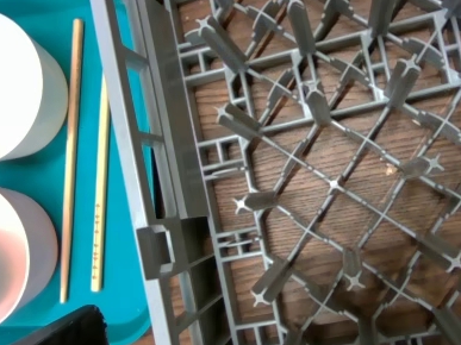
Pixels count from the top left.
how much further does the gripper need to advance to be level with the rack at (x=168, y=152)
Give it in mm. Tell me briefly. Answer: Something like 168 mm.
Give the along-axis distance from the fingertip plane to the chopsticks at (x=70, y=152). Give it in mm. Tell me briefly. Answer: 232 mm from the fingertips.
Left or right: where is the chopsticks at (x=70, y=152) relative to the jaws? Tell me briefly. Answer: Left, I think.
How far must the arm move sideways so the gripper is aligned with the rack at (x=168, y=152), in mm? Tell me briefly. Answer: Something like 80 mm to the left.
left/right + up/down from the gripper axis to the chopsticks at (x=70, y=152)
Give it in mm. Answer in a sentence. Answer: Move the gripper 184 mm to the left and 37 mm down.
